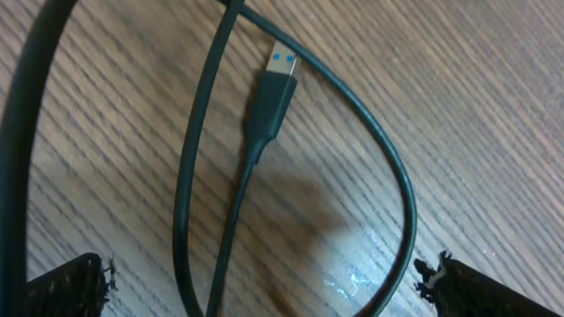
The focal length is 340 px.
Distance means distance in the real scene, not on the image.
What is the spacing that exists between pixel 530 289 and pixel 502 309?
11.8 cm

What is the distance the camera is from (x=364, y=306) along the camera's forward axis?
5.77 inches

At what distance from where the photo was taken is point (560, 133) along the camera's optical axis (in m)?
0.17

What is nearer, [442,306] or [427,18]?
[442,306]

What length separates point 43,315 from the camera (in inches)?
2.78

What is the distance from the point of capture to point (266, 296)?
0.14 metres

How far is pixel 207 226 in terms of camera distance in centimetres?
13.7

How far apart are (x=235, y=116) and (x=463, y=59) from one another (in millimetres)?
110

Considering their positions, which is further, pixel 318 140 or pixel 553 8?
pixel 553 8

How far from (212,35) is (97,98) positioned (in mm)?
53

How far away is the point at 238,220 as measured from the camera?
0.14 metres

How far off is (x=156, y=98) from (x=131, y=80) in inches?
0.48

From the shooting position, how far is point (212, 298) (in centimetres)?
13.6

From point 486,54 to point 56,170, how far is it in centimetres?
19.5

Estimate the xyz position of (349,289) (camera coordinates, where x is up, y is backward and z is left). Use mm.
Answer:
(-55, -146, -28)

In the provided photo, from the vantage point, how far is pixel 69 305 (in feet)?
0.26

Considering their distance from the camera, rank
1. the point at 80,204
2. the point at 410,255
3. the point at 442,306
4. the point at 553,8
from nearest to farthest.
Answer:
1. the point at 442,306
2. the point at 80,204
3. the point at 410,255
4. the point at 553,8

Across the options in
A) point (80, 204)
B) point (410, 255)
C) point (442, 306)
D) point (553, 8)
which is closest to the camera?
point (442, 306)

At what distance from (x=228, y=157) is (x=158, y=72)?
45 millimetres

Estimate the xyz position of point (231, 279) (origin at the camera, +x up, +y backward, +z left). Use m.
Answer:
(-0.049, -0.138, 0.020)

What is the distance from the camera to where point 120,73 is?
0.14 meters

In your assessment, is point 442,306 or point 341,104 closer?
point 442,306

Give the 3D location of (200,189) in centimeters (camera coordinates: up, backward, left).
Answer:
(-1.2, -13.8, 3.3)
